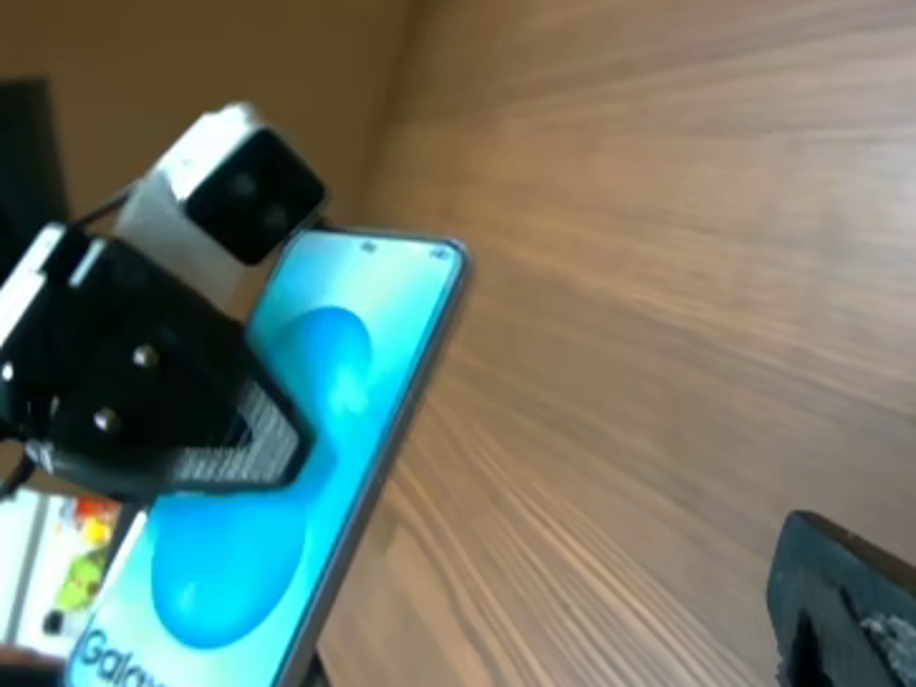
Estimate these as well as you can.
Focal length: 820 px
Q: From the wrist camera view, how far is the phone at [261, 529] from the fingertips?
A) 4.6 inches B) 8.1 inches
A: A) 4.6 inches
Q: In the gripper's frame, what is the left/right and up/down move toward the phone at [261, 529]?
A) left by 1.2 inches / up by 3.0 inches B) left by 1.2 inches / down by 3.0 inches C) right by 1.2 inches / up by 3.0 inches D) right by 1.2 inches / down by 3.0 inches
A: B) left by 1.2 inches / down by 3.0 inches
